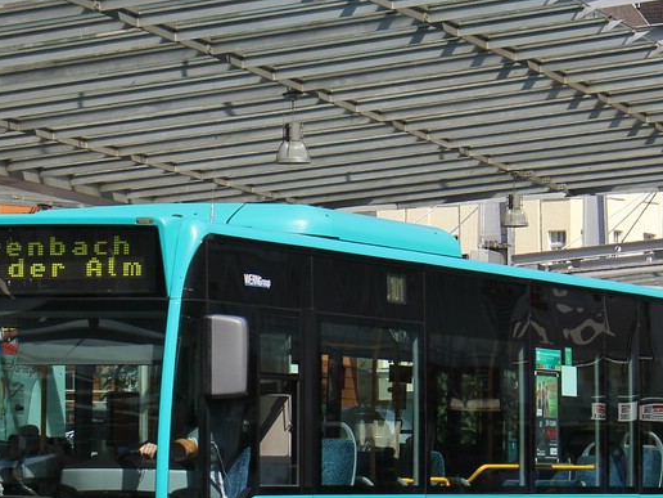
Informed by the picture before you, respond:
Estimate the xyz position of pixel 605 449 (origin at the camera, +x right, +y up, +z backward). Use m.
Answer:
(2.01, -1.47, -16.96)

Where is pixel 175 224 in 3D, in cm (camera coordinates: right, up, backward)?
(-85, 13, -1249)

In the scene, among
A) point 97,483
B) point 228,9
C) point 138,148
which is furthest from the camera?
point 138,148

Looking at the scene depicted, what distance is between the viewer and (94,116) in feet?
74.6

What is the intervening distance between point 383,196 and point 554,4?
10843 mm

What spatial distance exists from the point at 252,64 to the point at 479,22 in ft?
8.03

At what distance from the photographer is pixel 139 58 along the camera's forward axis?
20535mm

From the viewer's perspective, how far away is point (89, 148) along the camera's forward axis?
958 inches

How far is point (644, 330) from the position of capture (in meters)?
17.7

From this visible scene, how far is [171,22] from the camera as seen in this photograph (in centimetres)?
1901

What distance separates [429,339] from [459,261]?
0.73 metres

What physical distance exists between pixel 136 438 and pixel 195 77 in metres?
9.45

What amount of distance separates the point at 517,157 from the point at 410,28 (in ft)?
22.4

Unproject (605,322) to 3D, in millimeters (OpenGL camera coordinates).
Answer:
(2019, -541, -17095)

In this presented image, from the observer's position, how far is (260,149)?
83.7 ft

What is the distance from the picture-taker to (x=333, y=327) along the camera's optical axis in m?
13.6

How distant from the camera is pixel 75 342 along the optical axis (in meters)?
12.5

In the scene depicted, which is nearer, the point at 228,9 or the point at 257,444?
the point at 257,444

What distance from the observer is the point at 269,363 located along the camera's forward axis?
1302 centimetres

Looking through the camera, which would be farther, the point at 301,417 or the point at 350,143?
the point at 350,143

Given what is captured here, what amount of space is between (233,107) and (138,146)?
2.48 metres

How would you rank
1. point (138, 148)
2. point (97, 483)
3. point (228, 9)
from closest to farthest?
point (97, 483)
point (228, 9)
point (138, 148)

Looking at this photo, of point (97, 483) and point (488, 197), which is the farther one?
point (488, 197)
